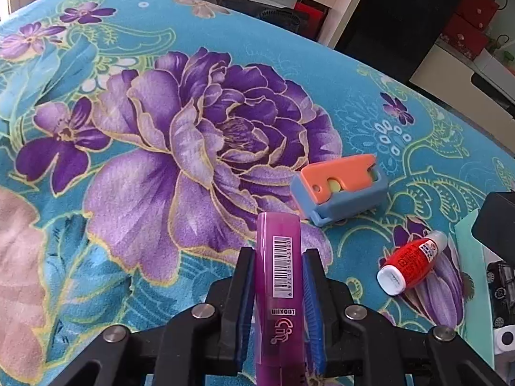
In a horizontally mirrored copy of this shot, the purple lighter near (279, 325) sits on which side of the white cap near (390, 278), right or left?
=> right
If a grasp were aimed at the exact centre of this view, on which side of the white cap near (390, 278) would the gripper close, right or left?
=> left
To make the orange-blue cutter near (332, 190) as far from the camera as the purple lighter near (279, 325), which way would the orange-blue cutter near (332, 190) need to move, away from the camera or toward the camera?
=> toward the camera
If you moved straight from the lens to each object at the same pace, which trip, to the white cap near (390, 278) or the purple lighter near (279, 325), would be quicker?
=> the purple lighter
